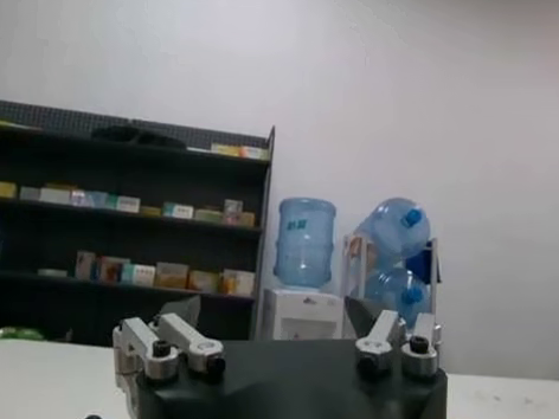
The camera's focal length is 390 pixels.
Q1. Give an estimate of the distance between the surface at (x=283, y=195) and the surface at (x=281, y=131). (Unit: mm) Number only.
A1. 355

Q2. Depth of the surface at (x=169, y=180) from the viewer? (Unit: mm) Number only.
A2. 1963

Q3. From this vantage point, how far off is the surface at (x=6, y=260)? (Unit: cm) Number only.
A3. 177.7

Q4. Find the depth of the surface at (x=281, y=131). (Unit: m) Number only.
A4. 2.141

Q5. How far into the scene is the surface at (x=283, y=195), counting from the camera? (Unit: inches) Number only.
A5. 82.5

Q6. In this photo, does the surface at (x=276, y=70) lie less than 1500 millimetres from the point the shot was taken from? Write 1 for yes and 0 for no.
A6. 0

